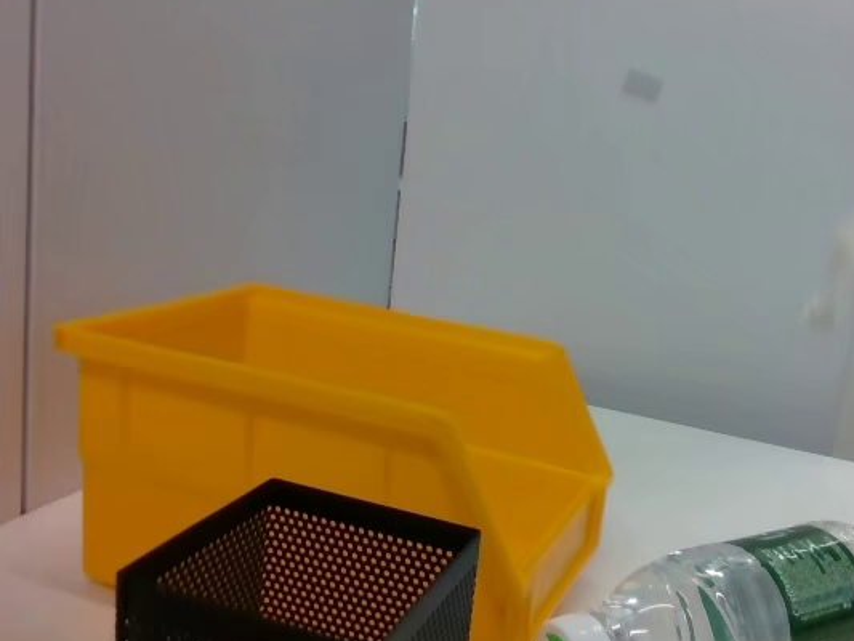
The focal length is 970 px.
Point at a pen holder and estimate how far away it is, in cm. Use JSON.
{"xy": [300, 579], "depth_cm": 30.5}
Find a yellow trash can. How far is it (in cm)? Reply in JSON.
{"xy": [212, 395], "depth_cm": 39.5}
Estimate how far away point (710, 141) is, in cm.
81.0
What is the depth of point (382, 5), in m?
0.778
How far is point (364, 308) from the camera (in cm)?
51.7
